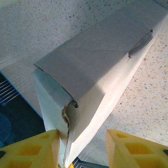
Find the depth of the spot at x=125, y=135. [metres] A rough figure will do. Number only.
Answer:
0.08
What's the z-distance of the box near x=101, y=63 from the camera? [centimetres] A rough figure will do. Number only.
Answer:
7
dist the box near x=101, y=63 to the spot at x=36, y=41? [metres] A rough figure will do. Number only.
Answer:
0.27
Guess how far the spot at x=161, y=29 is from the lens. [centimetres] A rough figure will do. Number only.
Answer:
13
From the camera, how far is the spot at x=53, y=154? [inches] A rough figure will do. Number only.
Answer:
3
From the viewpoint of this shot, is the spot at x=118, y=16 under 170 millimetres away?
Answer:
Yes
